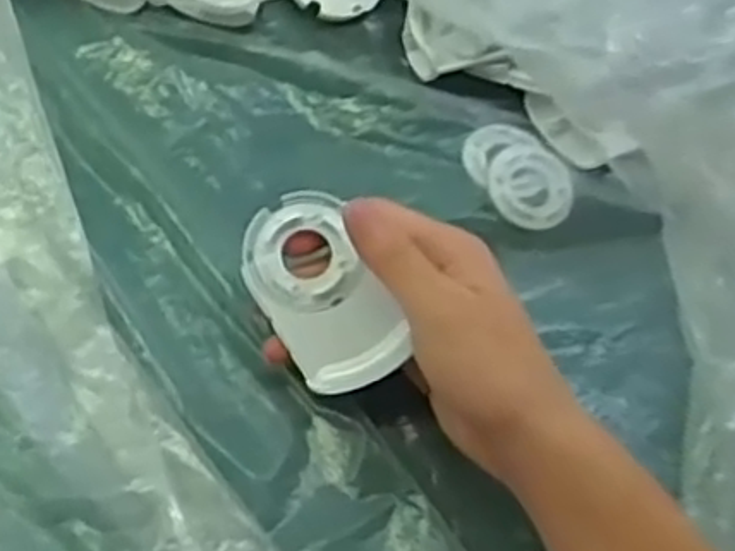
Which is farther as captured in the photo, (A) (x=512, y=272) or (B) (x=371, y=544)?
(A) (x=512, y=272)

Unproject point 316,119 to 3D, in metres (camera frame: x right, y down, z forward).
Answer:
(-0.030, -0.084, 0.540)

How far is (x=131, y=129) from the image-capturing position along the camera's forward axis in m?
0.499

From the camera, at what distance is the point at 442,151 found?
0.541 m

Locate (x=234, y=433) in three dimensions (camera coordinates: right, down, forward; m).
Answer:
(-0.060, 0.068, 0.442)

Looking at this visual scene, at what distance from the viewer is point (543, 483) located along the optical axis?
0.404 metres

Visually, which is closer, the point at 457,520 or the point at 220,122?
the point at 457,520

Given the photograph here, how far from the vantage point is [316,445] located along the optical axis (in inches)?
17.75

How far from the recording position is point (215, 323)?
0.471 m

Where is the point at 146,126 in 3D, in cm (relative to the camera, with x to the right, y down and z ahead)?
(-11.5, -7.7, 50.4)

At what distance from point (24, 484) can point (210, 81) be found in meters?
0.237

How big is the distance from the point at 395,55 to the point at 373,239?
19.6 cm

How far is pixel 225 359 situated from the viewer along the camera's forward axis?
0.462m

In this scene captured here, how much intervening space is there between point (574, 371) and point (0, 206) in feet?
0.894

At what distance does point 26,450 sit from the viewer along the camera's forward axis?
40.9cm

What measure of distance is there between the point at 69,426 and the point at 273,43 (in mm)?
247

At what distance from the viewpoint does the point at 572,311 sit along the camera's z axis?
0.517 m

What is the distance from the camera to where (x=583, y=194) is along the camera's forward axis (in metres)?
0.551

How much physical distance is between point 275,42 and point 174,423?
0.233m

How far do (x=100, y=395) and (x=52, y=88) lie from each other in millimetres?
173
